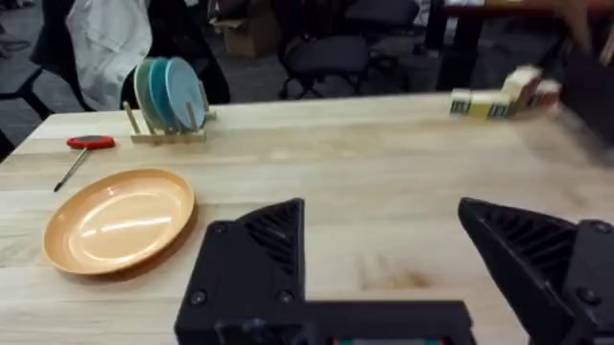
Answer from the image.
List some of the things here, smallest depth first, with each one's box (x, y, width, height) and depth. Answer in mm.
orange plate: [43, 169, 152, 106], 440 mm
green plate: [133, 58, 33, 71], 549 mm
blue plate: [149, 58, 27, 71], 552 mm
red screwdriver: [54, 135, 61, 57], 557 mm
blue plate: [165, 58, 40, 71], 578 mm
small yellow box: [468, 91, 43, 29], 586 mm
wooden dish rack: [123, 82, 94, 62], 592 mm
black chair: [148, 0, 83, 104], 1221 mm
black chair: [273, 0, 96, 99], 1847 mm
cardboard box: [212, 11, 67, 47], 2798 mm

